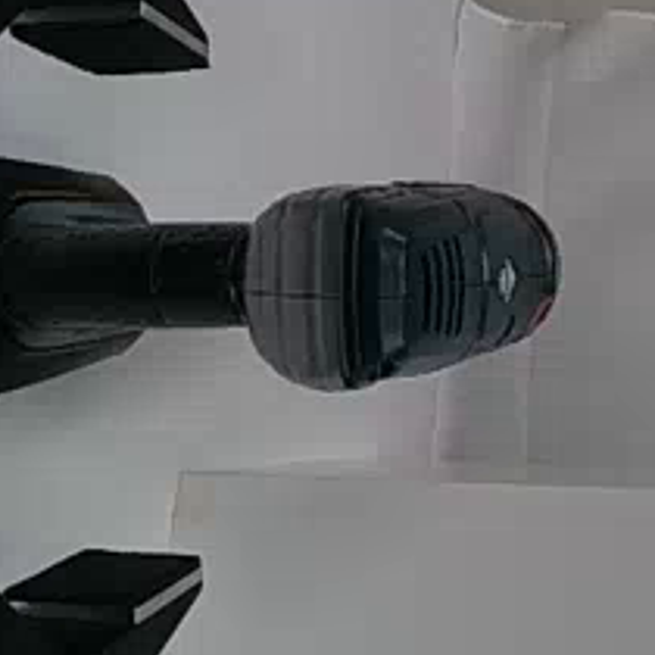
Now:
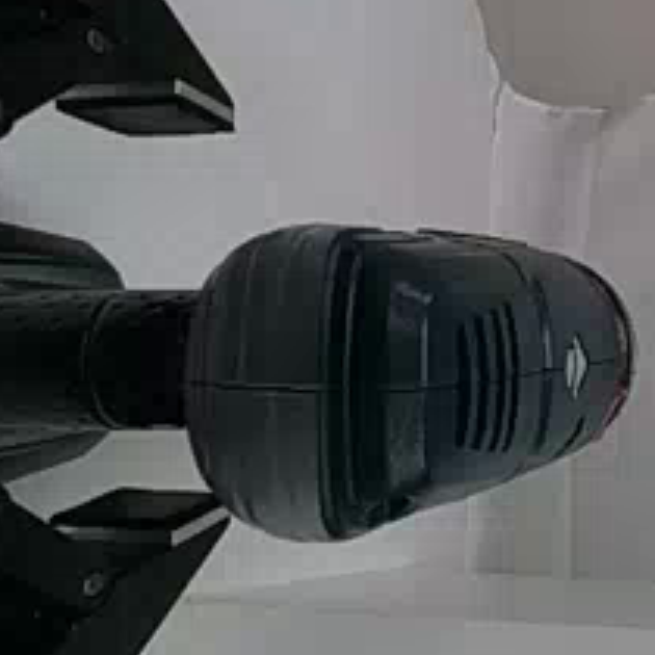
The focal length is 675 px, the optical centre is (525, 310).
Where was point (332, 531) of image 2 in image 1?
[347, 382]
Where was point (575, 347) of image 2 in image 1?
[507, 266]
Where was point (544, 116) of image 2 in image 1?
[505, 30]
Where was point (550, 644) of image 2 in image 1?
[498, 497]
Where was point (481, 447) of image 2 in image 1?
[440, 332]
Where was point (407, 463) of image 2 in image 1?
[392, 341]
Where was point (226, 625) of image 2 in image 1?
[237, 489]
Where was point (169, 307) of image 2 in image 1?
[209, 237]
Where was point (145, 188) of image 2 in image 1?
[146, 126]
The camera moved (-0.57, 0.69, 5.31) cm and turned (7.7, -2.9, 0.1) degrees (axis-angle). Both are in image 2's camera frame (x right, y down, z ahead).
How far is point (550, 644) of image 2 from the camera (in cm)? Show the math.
Match in image 1: (498, 497)
Lens distortion: small
Corrected for the turn = (498, 497) rotated by (-7.7, 2.9, -0.1) degrees = (532, 599)
Parallax in y = 599 - 644 = -45 px
Pixels from centre = 599 - 310 = 289 px
Depth = (focal length * move down - pixels from centre * move ahead) / parallax = (675 * 0.69 - 289 * 5.31) / (-45) = (465.75 - 1534.59) / (-45) = -1068.84 / (-45) = 23.8 cm
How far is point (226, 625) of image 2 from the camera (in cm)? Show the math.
Match in image 1: (237, 489)
Lens distortion: small
Corrected for the turn = (237, 489) rotated by (-7.7, 2.9, -0.1) degrees = (265, 586)
Parallax in x = 265 - 226 = 39 px
Pixels from centre = 265 - 525 = -260 px
Depth = (focal length * move right - pixels from centre * move ahead) / parallax = (675 * (-0.57) - (-260) * 5.31) / 39 = (-384.75 - (-1380.6)) / 39 = 995.85 / 39 = 25.5 cm
